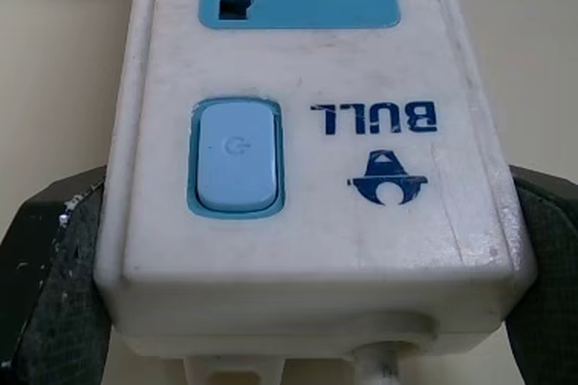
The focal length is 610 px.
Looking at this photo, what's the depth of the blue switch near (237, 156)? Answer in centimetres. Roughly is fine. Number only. 8
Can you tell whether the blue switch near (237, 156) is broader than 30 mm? Nope.
